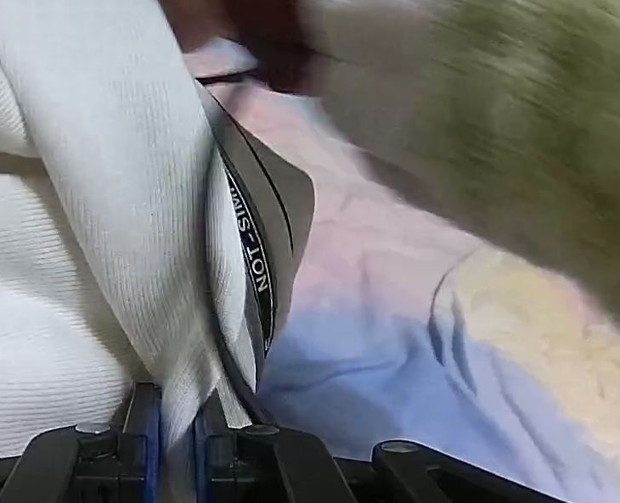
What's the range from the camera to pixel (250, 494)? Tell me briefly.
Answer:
9.8 cm.
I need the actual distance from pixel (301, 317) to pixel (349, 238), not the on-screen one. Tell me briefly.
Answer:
Just about 14.5 cm.
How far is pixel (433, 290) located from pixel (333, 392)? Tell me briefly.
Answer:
22.5 cm or so.
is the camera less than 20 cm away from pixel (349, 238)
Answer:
no
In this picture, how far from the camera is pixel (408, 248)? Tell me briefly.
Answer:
Around 56.4 cm.
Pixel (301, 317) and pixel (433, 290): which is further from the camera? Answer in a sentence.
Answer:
Pixel (433, 290) is further.
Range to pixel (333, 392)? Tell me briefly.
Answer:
32.6 cm.
